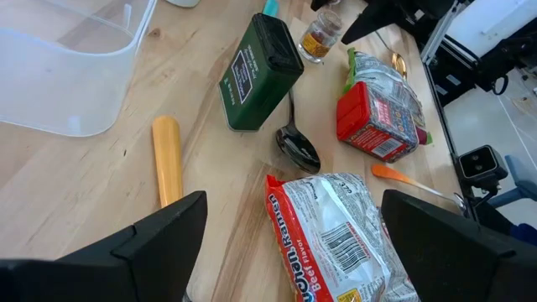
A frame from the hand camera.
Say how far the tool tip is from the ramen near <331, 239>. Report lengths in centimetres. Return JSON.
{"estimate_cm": 9.5}
